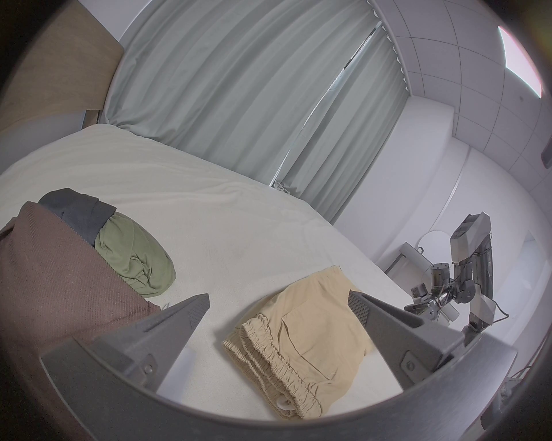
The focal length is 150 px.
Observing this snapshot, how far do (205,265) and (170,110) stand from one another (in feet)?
3.316

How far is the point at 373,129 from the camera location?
1.533 metres

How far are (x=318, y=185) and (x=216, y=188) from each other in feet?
4.578

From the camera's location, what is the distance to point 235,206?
21.78 inches

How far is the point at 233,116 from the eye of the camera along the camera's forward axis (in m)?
0.896

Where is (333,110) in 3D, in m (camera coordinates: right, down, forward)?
(0.547, -1.043, 1.158)

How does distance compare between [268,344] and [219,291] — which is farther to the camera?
[219,291]

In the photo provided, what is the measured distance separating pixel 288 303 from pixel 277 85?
4.256ft

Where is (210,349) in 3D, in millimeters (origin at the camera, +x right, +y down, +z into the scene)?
(-82, 164, 142)

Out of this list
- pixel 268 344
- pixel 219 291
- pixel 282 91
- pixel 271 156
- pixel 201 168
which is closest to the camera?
pixel 268 344

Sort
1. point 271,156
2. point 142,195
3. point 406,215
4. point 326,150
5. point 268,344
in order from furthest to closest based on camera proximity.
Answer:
point 406,215 → point 326,150 → point 271,156 → point 142,195 → point 268,344

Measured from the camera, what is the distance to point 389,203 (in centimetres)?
179.2

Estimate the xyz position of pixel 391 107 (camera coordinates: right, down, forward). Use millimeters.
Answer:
(1620, -1588, 1434)

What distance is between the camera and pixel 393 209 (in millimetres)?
1764

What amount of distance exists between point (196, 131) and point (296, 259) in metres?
1.019

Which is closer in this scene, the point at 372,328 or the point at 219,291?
the point at 372,328

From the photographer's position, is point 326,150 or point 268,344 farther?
point 326,150

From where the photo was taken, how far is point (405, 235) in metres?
1.720

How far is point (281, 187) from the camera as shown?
148.1cm

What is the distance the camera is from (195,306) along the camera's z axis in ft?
0.247

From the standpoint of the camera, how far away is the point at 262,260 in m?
0.363

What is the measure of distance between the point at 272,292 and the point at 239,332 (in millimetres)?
148

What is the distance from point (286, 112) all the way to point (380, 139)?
1.608 m
